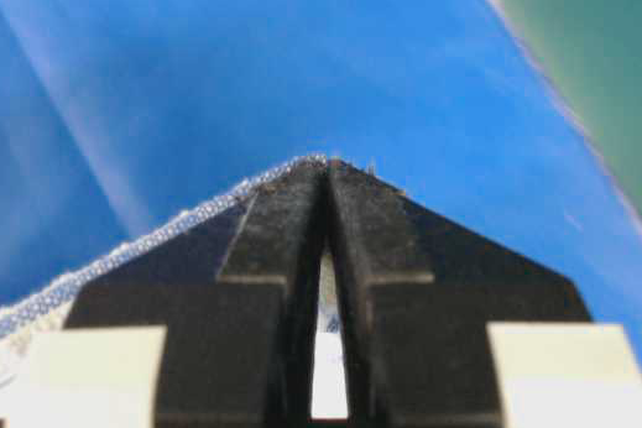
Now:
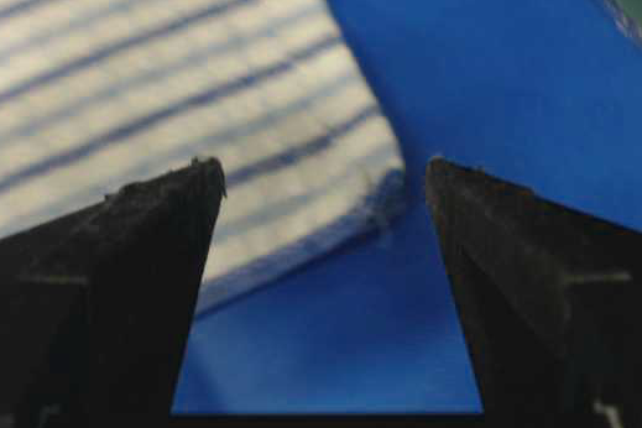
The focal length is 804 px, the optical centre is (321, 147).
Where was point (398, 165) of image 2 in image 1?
hidden
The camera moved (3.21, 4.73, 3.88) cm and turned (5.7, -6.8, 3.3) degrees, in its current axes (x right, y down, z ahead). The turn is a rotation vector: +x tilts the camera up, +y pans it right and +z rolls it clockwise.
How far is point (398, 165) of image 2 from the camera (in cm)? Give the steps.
In image 1: hidden, so can't triangulate
Depth ≈ 24.6 cm
